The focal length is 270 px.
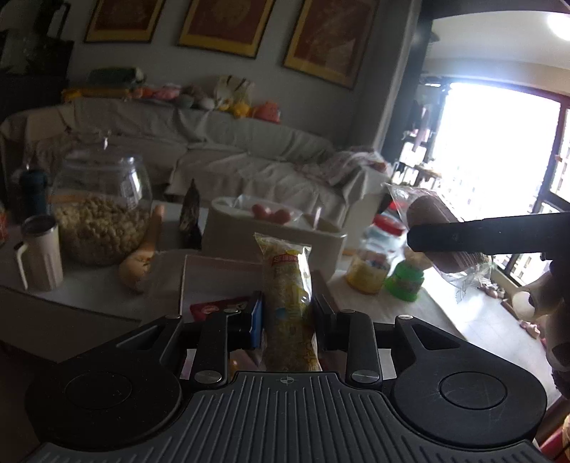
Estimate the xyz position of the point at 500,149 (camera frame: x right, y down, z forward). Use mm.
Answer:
(2374, -960, 2136)

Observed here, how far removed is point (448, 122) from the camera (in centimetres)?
267.1

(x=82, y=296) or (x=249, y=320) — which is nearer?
(x=249, y=320)

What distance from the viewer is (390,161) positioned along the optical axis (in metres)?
2.12

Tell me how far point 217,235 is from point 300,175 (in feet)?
4.52

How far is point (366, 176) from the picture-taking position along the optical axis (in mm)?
1623

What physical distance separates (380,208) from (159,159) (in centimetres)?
146.7

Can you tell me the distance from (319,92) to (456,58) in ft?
7.37

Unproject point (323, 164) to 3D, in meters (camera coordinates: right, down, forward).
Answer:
(0.266, -0.513, 1.879)

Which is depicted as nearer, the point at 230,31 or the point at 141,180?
the point at 141,180

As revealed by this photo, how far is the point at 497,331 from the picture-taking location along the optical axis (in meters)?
1.52

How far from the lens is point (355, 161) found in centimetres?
167.5

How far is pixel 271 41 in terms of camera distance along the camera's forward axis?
5.869 feet

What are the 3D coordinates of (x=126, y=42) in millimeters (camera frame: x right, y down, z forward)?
(-1327, -1607, 1471)

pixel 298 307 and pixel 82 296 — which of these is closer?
pixel 298 307

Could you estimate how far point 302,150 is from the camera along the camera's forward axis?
2.08m

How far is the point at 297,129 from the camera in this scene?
7.143ft

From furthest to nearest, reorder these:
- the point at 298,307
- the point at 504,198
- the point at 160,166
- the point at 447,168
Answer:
the point at 447,168 → the point at 504,198 → the point at 160,166 → the point at 298,307

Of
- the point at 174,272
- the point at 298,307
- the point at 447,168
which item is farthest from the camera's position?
the point at 447,168

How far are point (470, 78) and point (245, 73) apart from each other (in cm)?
269.8

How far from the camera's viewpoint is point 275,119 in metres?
2.01

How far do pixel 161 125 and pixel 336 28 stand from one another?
1.72 meters

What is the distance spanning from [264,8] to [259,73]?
0.62m
